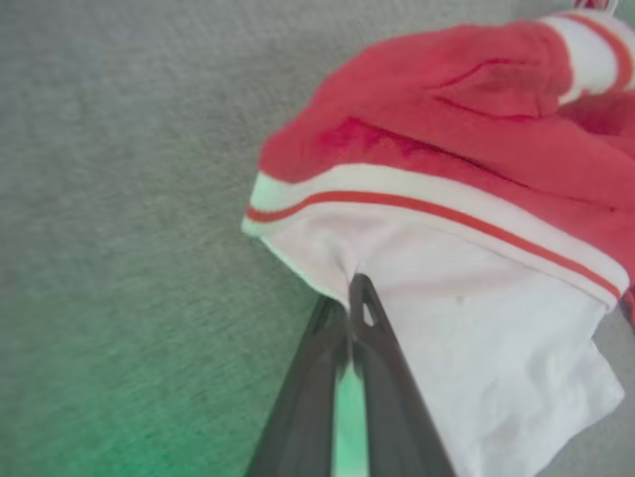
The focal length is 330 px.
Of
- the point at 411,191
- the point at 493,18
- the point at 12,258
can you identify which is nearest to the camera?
the point at 12,258

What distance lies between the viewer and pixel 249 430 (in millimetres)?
102

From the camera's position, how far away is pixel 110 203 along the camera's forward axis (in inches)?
3.78

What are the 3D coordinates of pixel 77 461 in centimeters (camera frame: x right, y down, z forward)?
(-6.2, 5.7, 8.8)

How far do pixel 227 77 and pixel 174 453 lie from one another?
115mm

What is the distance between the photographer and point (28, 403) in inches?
3.38

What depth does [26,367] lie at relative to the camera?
86 millimetres

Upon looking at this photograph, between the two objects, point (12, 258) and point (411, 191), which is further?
point (411, 191)

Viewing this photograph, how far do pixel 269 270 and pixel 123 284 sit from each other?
40 mm

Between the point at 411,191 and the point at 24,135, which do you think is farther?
the point at 411,191

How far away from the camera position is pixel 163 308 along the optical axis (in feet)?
0.32

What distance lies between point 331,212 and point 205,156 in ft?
0.14

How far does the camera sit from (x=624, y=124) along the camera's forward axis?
5.22 inches

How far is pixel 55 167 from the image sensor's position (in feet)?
0.30

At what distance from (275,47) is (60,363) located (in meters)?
0.12

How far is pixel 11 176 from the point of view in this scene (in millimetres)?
90

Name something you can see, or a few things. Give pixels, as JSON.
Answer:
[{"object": "plain white panel", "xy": [481, 344]}]

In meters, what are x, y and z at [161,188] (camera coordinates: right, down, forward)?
(-0.046, -0.015, 0.100)
